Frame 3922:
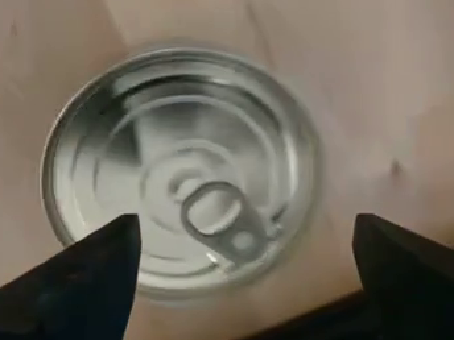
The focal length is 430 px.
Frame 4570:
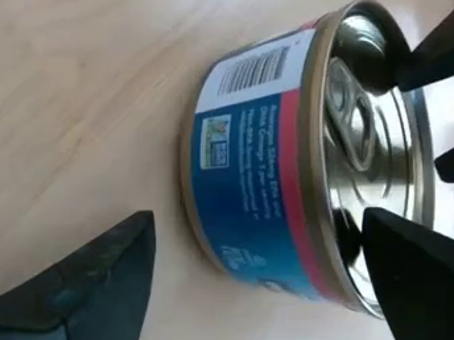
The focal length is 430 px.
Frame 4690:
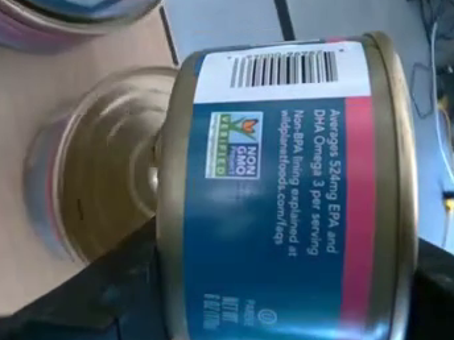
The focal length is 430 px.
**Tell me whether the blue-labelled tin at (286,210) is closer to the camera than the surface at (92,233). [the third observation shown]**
yes

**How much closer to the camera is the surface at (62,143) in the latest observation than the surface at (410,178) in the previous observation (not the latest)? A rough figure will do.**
2 cm

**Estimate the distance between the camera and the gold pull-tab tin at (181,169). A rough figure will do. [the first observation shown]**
approximately 16 cm

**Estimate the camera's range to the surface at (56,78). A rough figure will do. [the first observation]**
approximately 16 cm

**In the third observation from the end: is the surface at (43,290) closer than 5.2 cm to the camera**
no

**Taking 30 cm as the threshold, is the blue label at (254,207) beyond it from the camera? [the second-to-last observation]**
no

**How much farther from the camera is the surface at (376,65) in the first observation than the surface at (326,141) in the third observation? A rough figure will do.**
9 cm

